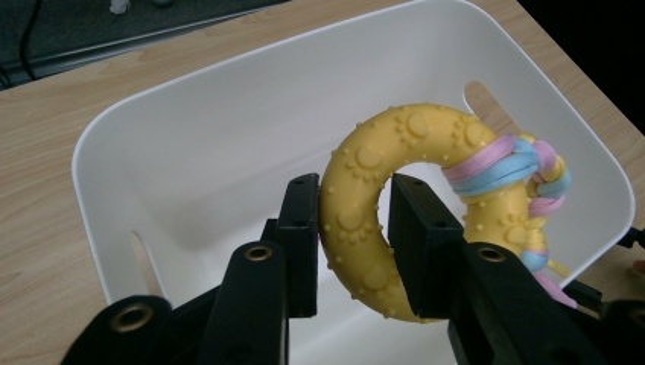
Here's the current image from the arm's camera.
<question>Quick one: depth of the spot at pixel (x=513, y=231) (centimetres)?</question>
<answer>About 8.8 centimetres from the camera.</answer>
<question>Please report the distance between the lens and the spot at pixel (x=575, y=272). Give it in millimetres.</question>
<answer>The depth is 156 millimetres.</answer>
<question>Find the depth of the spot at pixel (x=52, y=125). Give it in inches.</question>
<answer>The depth is 12.0 inches.</answer>
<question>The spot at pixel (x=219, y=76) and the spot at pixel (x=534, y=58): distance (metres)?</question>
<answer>Roughly 0.412 metres in a straight line.</answer>
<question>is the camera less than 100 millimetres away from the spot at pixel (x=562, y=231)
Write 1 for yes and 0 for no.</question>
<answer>0</answer>
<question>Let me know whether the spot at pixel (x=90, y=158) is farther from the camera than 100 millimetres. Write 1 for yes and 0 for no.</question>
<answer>1</answer>
